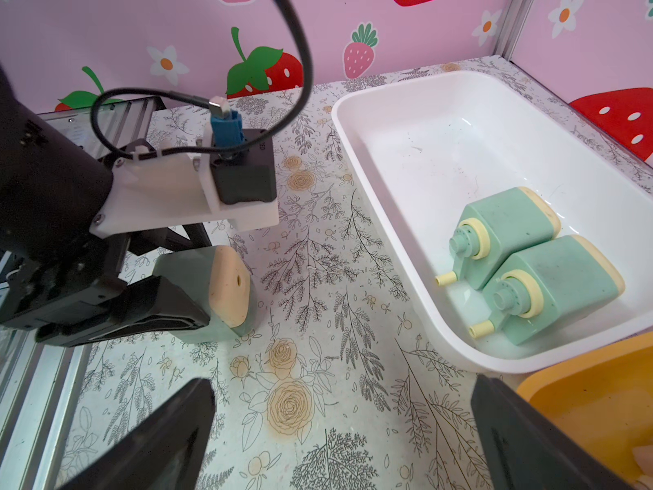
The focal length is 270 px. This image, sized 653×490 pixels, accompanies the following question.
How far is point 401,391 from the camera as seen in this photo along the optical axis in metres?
0.235

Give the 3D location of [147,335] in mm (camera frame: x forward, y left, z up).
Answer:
(282, 175, -83)

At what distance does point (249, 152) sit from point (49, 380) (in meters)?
0.286

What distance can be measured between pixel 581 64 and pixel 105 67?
0.822m

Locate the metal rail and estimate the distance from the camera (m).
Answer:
(135, 121), 0.496 m

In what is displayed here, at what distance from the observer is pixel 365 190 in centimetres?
27.1

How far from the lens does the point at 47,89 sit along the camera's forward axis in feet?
1.623

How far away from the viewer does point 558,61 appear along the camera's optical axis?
48.4cm

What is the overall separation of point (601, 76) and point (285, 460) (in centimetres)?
66.8

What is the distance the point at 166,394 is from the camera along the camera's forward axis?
0.250 meters

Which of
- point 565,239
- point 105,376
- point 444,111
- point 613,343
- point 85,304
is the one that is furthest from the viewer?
point 444,111

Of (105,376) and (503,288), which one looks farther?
(105,376)

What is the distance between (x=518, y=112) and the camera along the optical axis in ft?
1.153

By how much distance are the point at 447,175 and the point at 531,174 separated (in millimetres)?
104

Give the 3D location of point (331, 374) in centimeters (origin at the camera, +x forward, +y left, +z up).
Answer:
(24.7, -0.5, -10.7)

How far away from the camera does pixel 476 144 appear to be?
0.402 metres

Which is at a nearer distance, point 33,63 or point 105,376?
point 105,376

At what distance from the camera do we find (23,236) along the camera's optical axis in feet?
0.452
